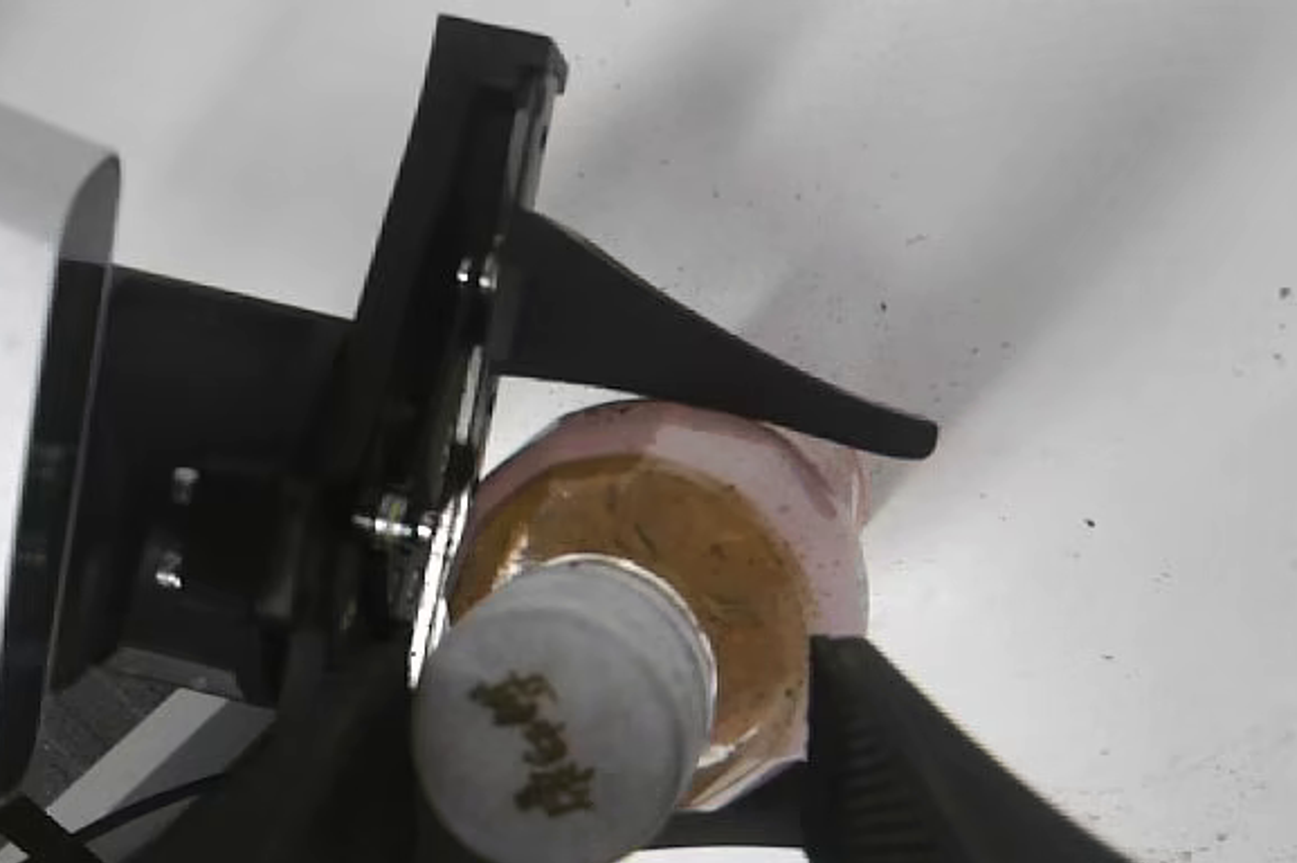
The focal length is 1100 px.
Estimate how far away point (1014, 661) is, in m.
0.31
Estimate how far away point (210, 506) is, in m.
0.15
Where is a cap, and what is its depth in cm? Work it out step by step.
Position in the image: (560, 713)
Endpoints: (441, 641), (686, 787)
Apparent size = sqrt((686 - 441)^2 + (787 - 641)^2) = 285 px
Physical size: about 2.9 cm
Distance from the camera = focal length * physical size / apparent size = 1100 * 2.9 / 285 = 11.2 cm
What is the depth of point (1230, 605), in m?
0.29
